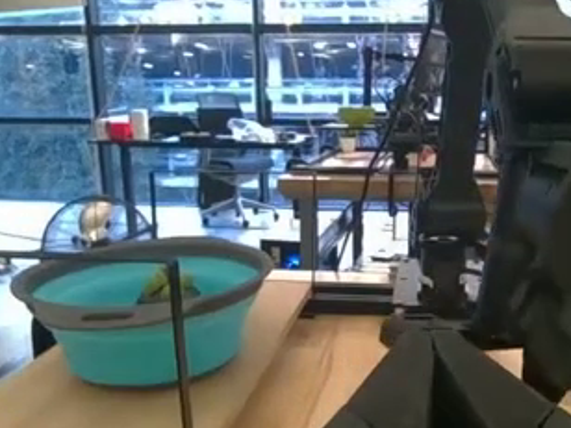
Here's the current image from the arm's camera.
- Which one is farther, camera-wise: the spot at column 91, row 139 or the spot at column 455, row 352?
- The spot at column 91, row 139
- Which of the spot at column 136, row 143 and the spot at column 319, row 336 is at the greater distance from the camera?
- The spot at column 136, row 143
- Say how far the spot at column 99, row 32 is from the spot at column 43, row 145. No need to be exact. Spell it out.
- Three feet
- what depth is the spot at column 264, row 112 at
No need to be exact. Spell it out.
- Fifteen feet
